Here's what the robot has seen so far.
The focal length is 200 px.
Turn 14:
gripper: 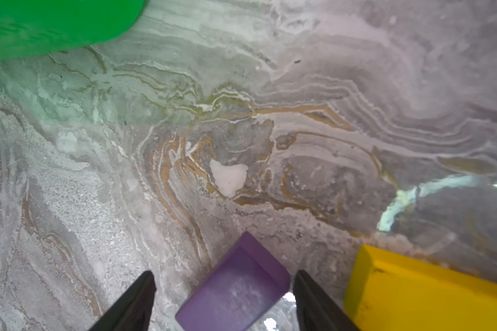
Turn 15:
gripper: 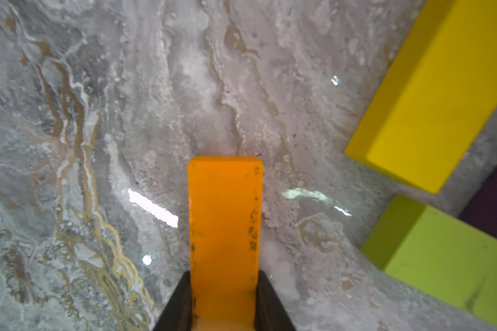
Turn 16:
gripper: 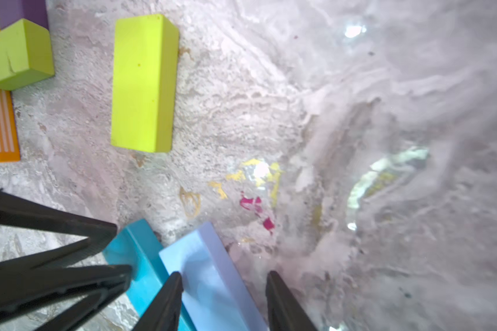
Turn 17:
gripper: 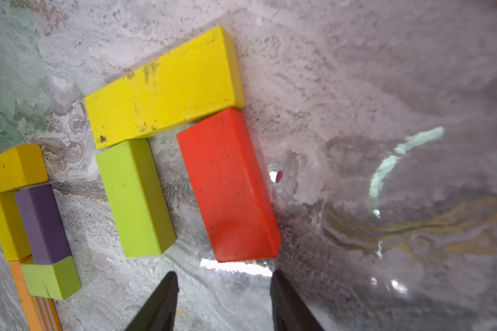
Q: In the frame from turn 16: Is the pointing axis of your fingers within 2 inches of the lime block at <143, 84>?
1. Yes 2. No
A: 2
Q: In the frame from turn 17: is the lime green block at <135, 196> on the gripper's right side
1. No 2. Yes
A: 1
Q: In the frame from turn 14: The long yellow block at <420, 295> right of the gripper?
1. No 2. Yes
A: 2
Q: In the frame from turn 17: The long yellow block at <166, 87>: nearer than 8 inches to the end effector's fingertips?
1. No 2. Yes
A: 2
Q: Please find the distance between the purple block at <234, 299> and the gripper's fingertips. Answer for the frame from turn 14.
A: 0.4 inches
